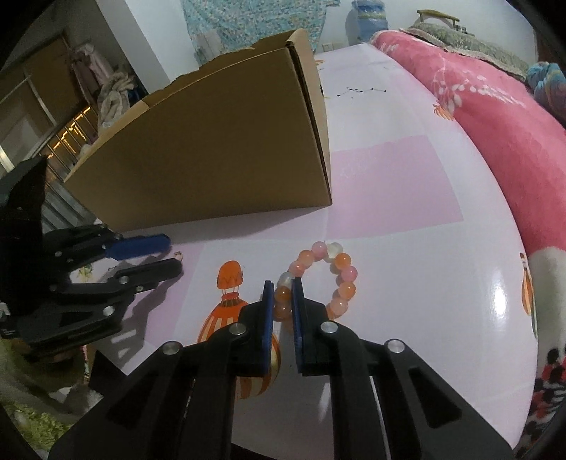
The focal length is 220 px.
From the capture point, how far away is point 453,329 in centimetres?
7.3

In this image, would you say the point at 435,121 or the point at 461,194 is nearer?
the point at 461,194

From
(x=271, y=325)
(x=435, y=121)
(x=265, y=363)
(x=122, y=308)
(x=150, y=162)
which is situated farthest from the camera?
(x=435, y=121)

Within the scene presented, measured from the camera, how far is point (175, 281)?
0.527 ft

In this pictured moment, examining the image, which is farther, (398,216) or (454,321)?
(398,216)

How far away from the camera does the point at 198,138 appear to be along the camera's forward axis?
112 millimetres

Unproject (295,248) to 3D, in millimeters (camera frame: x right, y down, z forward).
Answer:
(10, 9, 143)

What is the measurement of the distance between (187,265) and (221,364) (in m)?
0.124

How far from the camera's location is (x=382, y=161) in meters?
0.154

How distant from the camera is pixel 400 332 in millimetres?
88

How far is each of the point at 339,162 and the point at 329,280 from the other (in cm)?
10.5

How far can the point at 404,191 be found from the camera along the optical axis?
5.11 inches

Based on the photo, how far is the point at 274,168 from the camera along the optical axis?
13.0 centimetres

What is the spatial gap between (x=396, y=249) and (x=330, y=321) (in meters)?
0.063

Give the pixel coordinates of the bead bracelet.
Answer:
(318,276)

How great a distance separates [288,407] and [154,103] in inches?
17.00

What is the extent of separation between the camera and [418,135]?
0.493ft

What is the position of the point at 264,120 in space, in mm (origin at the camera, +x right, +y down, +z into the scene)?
(-8, -58, 101)
